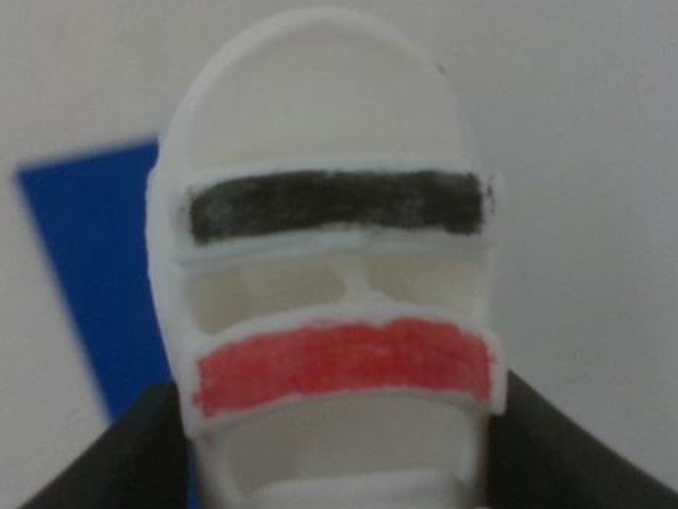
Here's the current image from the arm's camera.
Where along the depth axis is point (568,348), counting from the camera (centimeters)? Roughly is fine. 30 centimeters
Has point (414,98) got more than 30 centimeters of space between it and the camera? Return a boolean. false
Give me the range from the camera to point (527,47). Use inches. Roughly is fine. 10 inches
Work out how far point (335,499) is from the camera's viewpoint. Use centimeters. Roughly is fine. 10 centimeters
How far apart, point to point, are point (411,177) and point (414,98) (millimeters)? 17 millimeters
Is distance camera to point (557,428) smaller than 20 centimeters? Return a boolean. true
